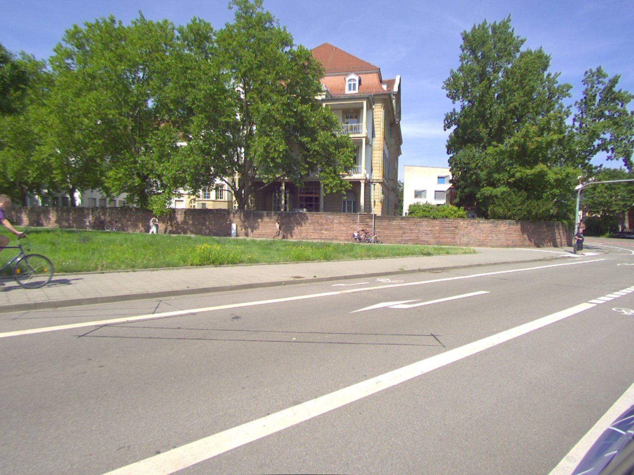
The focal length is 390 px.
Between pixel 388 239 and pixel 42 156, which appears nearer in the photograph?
pixel 388 239

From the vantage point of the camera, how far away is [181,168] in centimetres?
3006

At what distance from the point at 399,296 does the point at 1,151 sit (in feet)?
140

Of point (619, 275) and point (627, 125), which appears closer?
point (619, 275)

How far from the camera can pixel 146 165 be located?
34639 millimetres

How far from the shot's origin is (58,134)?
31866 mm

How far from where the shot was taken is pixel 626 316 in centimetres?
733

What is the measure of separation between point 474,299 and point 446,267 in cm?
761

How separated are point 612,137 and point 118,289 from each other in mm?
38596

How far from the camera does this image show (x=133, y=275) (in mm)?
10243

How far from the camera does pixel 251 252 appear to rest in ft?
54.5

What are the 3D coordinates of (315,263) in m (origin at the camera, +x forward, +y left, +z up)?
(14.60, 0.05, -0.94)

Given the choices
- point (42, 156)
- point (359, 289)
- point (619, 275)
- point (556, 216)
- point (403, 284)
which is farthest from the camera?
point (556, 216)

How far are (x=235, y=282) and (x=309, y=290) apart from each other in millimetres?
1900

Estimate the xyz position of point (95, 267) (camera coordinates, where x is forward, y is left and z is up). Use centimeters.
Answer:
(1040, 596, -78)

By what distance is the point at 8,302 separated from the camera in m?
6.85

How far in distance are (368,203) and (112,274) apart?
119 ft

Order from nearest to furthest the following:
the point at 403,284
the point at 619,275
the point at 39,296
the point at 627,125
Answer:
the point at 39,296 < the point at 403,284 < the point at 619,275 < the point at 627,125

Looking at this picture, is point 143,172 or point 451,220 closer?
point 451,220

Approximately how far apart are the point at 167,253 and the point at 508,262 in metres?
15.8

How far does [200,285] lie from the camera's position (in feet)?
30.8

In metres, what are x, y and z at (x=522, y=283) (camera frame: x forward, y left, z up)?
(11.65, -5.97, -1.29)

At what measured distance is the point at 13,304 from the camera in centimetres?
676
